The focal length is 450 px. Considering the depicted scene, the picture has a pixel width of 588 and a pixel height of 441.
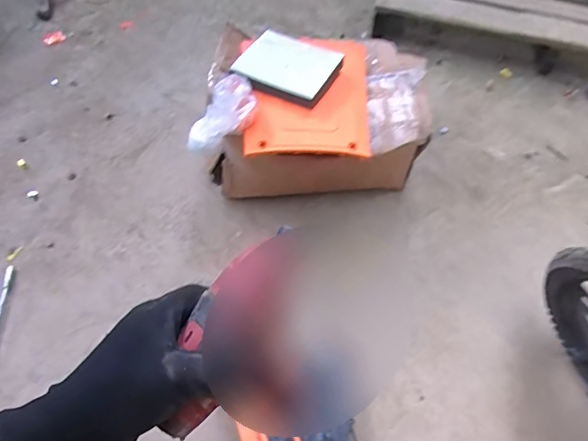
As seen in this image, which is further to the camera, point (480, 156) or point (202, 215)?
point (480, 156)

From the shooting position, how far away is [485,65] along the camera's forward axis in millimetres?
1454

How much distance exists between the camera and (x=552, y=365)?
844 mm

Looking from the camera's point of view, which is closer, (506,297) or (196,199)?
(506,297)

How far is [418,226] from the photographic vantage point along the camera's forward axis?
1.034 meters

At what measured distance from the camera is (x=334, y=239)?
38.62 inches

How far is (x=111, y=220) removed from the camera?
98.4 centimetres

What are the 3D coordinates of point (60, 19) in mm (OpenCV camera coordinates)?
(-724, -625, 1382)

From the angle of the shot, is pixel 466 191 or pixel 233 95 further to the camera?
pixel 466 191

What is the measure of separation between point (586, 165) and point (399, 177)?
0.569 metres

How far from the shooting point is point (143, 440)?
73.4 centimetres

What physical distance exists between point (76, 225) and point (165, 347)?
2.616 feet

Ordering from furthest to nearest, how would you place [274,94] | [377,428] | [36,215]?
1. [36,215]
2. [274,94]
3. [377,428]

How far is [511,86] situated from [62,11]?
1410 mm

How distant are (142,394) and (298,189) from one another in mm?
794

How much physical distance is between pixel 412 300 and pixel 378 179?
0.274 metres

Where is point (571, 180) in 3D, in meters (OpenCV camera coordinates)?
(0.721, -0.103, 1.157)

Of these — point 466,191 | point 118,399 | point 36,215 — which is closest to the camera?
point 118,399

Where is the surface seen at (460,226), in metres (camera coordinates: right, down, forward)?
(0.387, 0.014, 1.037)

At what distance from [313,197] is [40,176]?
63.8cm

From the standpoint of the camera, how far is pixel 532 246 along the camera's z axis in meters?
1.018

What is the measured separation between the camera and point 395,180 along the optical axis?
40.44 inches

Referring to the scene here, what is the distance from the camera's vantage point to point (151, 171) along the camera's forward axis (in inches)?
42.15
